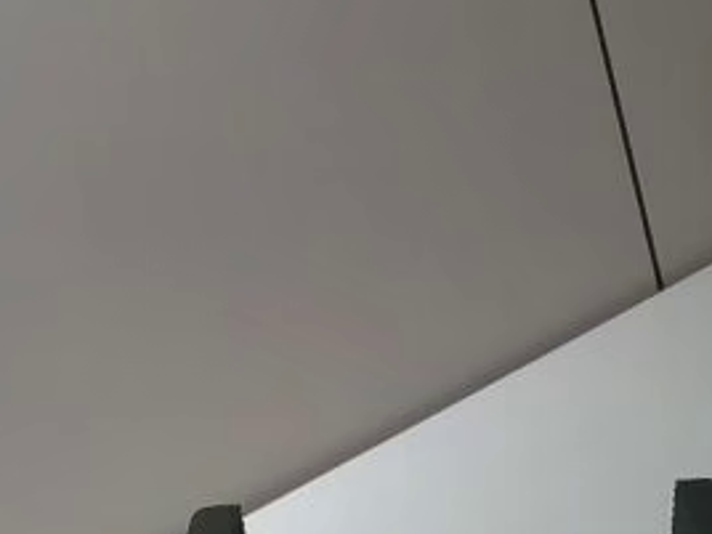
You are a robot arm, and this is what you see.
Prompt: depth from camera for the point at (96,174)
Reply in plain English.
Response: Roughly 49.7 centimeters.

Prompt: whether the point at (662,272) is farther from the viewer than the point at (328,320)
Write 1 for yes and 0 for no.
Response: 1

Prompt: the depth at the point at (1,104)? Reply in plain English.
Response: Its depth is about 47.2 centimeters.

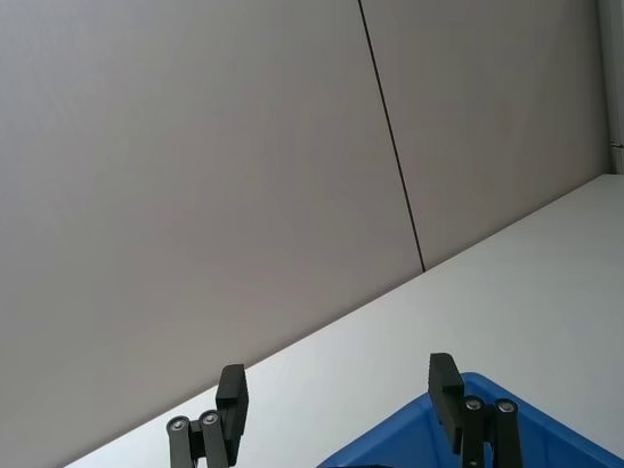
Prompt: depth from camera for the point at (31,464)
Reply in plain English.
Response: Roughly 46.2 centimeters.

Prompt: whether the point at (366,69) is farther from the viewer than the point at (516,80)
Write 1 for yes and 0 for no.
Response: 0

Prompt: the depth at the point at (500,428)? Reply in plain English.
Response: Its depth is about 14.6 centimeters.

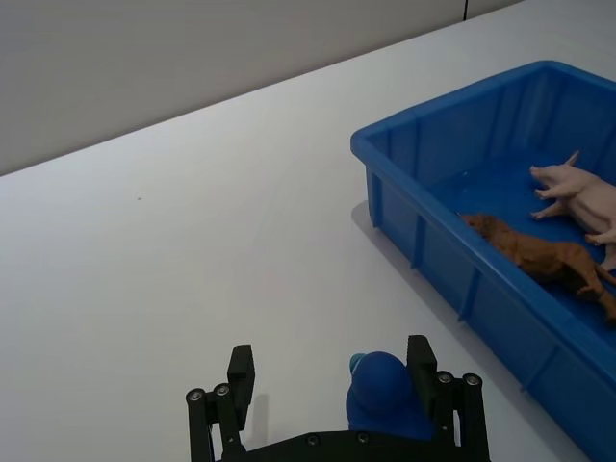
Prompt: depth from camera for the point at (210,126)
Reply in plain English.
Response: Roughly 41.4 centimeters.

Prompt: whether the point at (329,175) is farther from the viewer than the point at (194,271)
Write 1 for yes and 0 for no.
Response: 1

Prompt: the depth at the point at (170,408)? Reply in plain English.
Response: Its depth is about 21.0 centimeters.

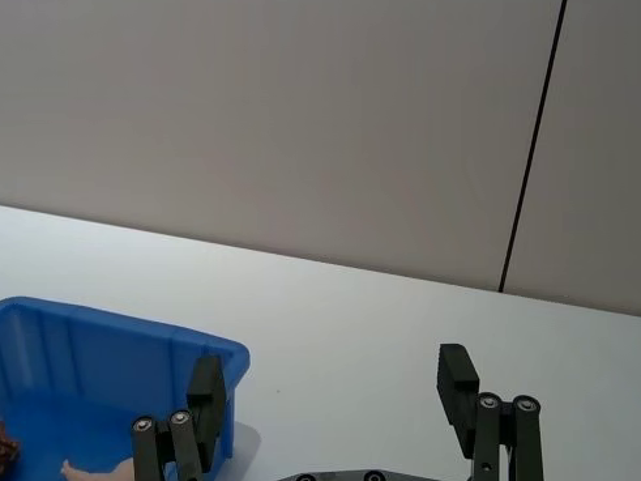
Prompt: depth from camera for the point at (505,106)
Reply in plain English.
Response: Roughly 47.4 centimeters.

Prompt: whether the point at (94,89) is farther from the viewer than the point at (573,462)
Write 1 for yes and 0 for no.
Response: 1

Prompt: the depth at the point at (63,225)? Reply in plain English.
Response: Its depth is about 61.9 centimeters.

